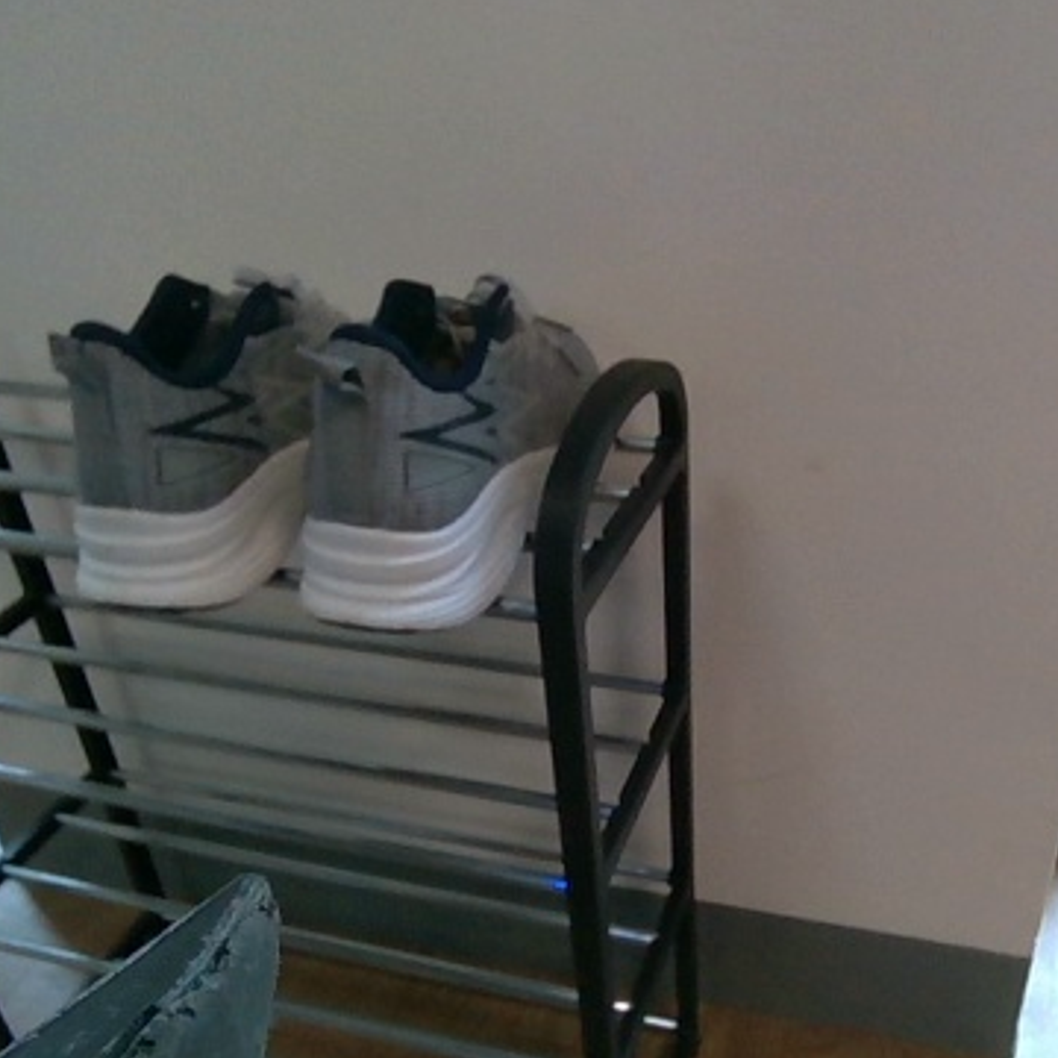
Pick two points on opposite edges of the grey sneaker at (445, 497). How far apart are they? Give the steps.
True size ≈ 14.5 cm
Edge pixels: (437, 628), (459, 300)
Size in pixels = sqrt((459 - 437)^2 + (628 - 300)^2) = 329 px
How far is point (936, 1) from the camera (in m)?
0.468
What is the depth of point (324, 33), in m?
0.524
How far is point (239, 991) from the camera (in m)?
0.090
